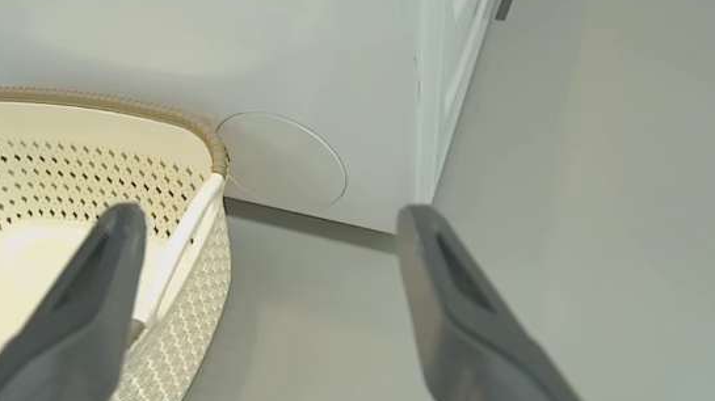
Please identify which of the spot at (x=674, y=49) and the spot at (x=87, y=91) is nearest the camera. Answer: The spot at (x=87, y=91) is nearer.
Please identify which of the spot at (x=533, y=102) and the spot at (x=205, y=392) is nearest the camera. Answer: The spot at (x=205, y=392) is nearer.
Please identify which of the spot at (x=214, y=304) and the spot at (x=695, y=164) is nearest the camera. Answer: The spot at (x=214, y=304) is nearer.
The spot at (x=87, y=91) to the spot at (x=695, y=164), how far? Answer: Roughly 541 millimetres.
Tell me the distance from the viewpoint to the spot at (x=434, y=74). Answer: The spot at (x=434, y=74) sits about 457 millimetres away.
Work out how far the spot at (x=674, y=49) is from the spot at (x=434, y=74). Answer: approx 424 millimetres
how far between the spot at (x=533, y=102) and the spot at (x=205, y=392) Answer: ~440 millimetres
